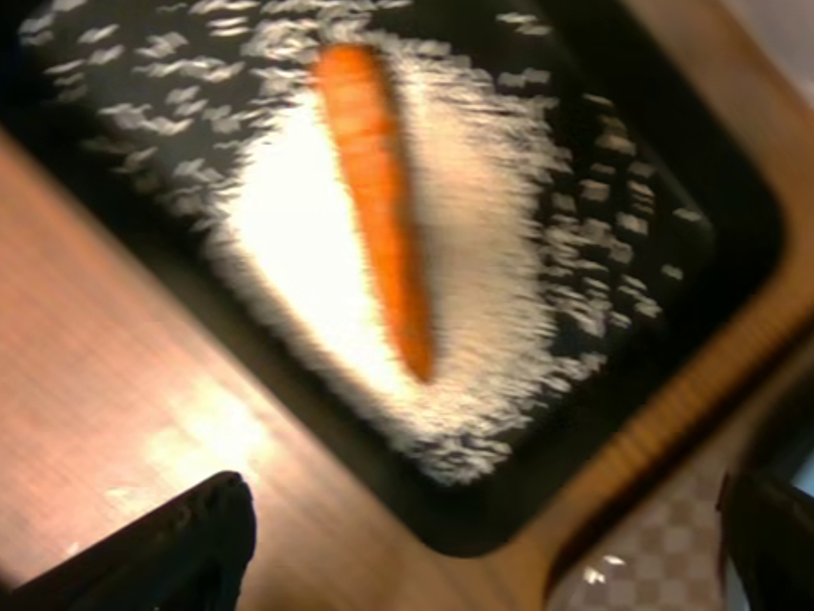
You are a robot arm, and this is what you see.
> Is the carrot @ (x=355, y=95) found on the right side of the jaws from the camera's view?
No
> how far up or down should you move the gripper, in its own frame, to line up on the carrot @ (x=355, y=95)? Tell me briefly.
Move the gripper 51 millimetres up.
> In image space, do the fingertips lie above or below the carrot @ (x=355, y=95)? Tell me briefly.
The fingertips appear below the carrot @ (x=355, y=95) in the image.
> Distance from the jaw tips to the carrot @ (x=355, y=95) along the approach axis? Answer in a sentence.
Ignoring sideways offset, the carrot @ (x=355, y=95) is ahead of the fingertips along the gripper's pointing direction by 139 millimetres.
